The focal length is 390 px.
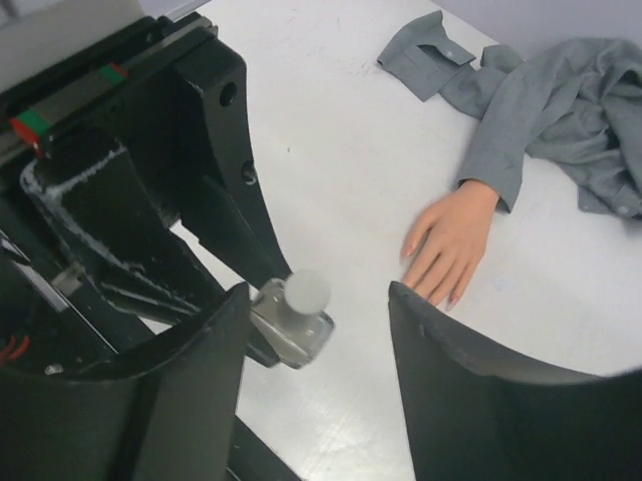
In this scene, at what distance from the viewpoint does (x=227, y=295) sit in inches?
5.02

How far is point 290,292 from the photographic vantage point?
127 millimetres

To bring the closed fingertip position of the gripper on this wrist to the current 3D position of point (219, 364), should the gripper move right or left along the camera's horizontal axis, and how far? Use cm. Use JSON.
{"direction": "left", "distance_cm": 2.6}

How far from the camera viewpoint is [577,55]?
550 mm

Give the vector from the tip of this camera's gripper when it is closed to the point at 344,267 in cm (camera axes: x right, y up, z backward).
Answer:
(2.7, -0.8, -30.9)

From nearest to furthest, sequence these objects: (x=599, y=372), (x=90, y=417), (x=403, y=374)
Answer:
(x=90, y=417), (x=403, y=374), (x=599, y=372)

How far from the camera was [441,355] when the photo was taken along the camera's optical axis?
0.275 ft

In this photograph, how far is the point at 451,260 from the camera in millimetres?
446

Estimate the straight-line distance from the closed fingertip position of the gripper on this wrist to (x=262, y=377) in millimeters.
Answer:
282

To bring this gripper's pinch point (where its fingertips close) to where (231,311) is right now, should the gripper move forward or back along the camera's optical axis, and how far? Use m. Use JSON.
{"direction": "back", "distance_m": 0.031}

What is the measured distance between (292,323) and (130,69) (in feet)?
0.315

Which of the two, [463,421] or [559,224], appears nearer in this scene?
[463,421]

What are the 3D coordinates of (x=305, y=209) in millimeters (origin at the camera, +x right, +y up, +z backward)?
(-21, 44, -484)

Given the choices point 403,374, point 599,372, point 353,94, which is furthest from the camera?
point 353,94

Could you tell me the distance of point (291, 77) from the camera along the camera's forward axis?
57.4 centimetres

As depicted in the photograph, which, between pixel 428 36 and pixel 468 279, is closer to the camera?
pixel 468 279

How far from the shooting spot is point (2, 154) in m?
0.093

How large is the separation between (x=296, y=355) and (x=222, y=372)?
0.054 m

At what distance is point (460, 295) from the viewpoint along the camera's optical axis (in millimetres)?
447

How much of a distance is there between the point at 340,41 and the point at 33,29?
0.598 meters

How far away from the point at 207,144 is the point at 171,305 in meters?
0.058

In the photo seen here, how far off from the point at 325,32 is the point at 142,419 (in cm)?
67.1

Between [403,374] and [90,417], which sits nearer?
[90,417]

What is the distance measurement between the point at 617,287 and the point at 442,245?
24.4 centimetres

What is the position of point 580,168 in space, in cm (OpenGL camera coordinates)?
(36.4, 10.8, -54.6)

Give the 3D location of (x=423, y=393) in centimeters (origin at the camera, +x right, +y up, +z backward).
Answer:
(2.6, -3.7, -9.9)

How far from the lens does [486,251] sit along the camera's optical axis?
1.605 feet
